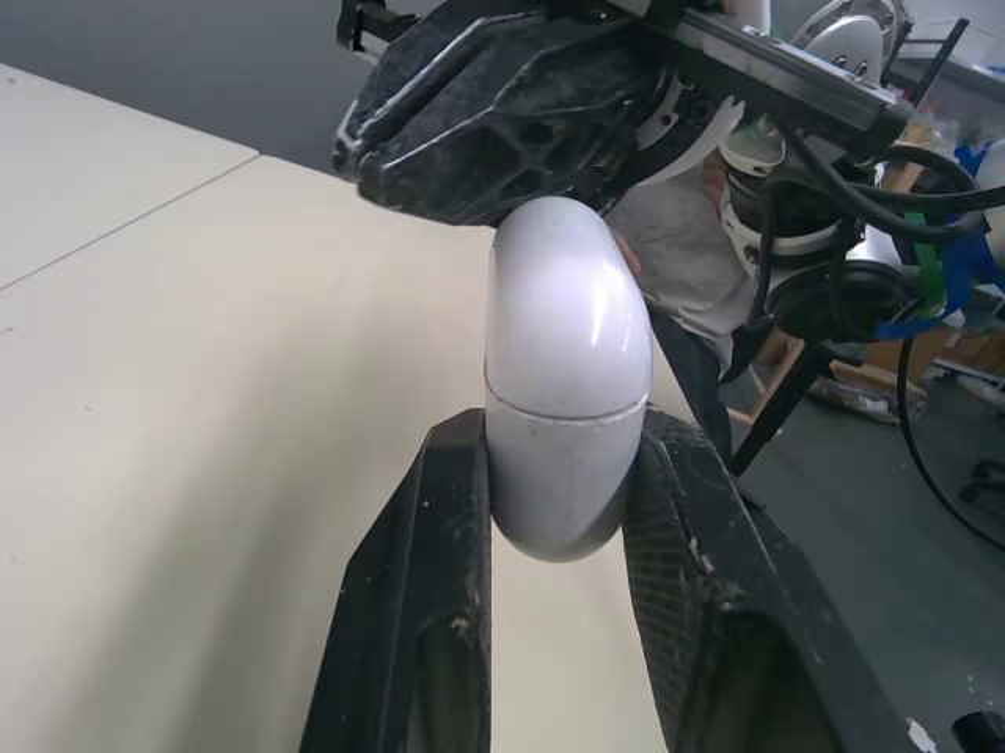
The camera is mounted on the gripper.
What's the grasp width for the earbud case (centimetres)? No need to be exact. Number only. -> 2
